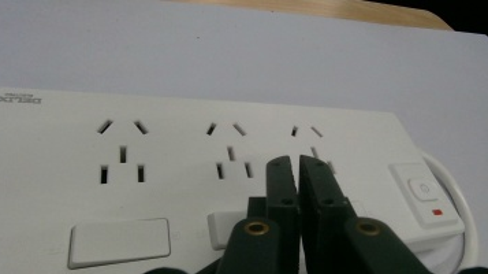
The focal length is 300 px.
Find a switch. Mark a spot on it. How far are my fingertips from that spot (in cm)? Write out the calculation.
Where the fingertips would meet: at (289, 184), depth ≈ 11.4 cm
Switch: at (114, 243), depth ≈ 9.5 cm
Forward = object depth - fingertip depth = 9.5 - 11.4 = -1.9 cm
Right of the fingertips ≈ -5.8 cm
Down from the fingertips ≈ 1.8 cm
Total distance = sqrt(forward^2 + right^2 + down^2) = sqrt((-1.9)^2 + (-5.8)^2 + 1.8^2) = 6.4 cm
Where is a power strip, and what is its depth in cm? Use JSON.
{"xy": [118, 177], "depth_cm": 11.0}
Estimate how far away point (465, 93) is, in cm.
31.4
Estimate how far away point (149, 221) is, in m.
0.10
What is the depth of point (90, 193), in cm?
10.3
